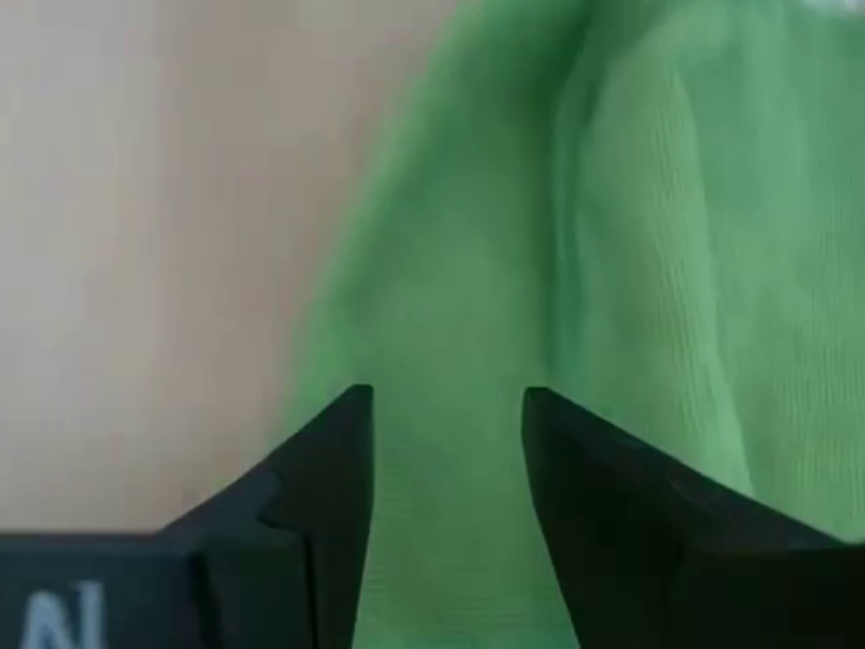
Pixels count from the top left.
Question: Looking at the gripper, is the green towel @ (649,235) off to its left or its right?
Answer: right

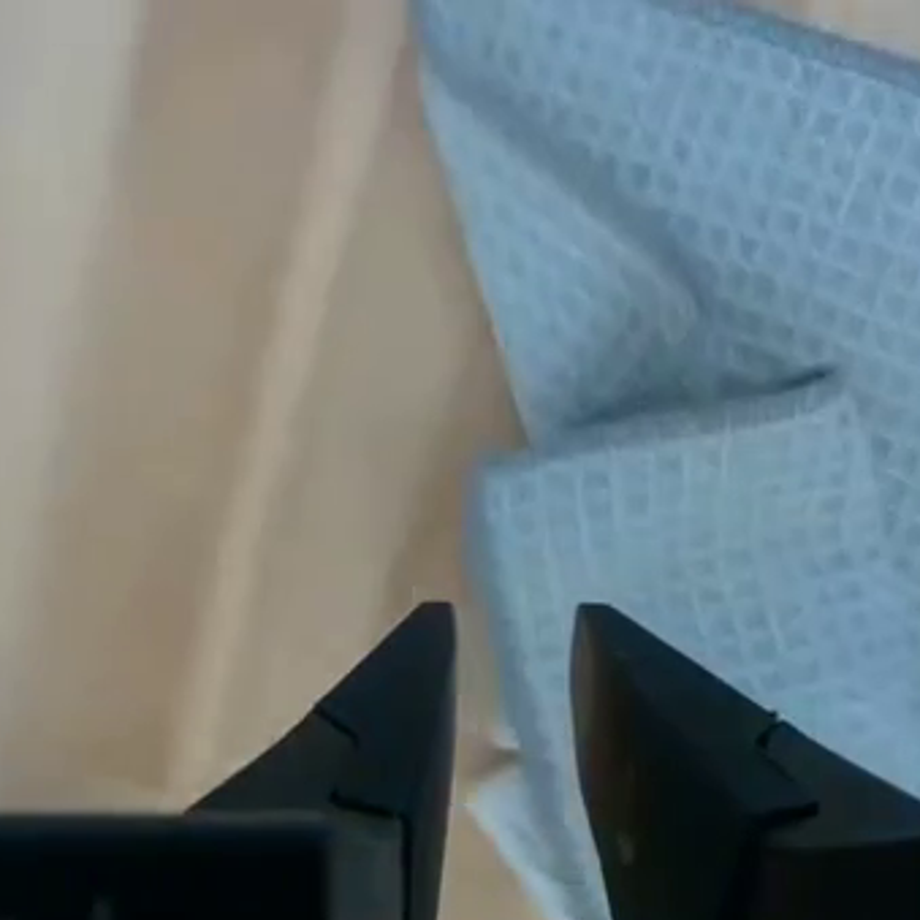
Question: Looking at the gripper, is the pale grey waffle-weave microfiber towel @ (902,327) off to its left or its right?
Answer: right

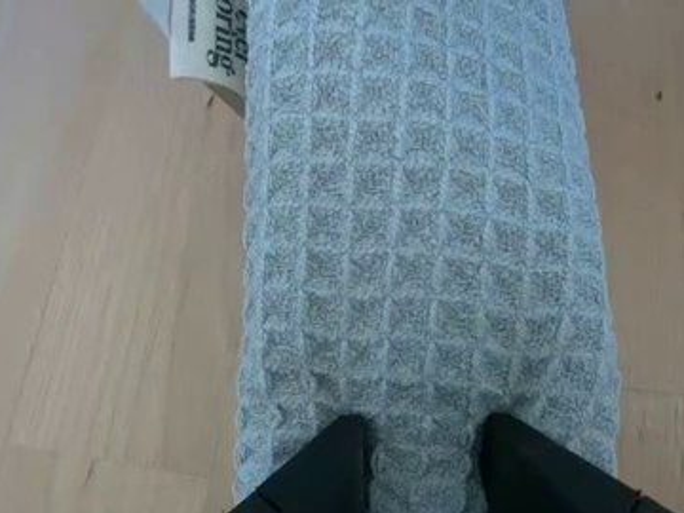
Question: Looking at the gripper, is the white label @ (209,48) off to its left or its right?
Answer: left

